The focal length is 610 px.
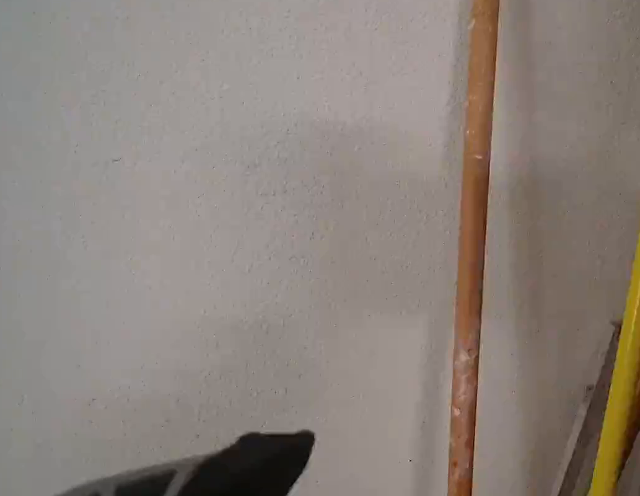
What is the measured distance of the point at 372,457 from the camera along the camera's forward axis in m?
0.690

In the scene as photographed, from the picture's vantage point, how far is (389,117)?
0.573 meters

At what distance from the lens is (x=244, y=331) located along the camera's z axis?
0.639 metres

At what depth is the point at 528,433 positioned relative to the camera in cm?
68.5

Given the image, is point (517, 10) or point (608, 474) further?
point (517, 10)

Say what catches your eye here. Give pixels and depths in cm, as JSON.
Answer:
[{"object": "paint-speckled pole", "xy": [475, 234], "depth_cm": 51.4}]

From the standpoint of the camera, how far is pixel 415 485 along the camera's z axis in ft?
2.309

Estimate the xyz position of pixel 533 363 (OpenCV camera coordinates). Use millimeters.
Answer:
(236, 131, 655)

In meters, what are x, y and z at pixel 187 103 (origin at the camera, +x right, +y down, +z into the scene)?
(-0.118, -0.127, 0.571)

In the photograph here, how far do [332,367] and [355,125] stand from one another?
254 mm

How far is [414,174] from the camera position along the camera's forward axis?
1.934 ft

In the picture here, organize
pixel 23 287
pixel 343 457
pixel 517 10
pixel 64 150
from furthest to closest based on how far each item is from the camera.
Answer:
1. pixel 343 457
2. pixel 23 287
3. pixel 64 150
4. pixel 517 10

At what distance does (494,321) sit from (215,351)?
29.2 centimetres

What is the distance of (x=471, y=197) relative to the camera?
20.14 inches

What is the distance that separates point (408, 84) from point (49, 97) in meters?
0.315

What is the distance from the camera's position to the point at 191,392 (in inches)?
25.97

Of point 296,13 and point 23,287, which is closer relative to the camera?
point 296,13

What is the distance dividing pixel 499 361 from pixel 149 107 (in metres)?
0.435
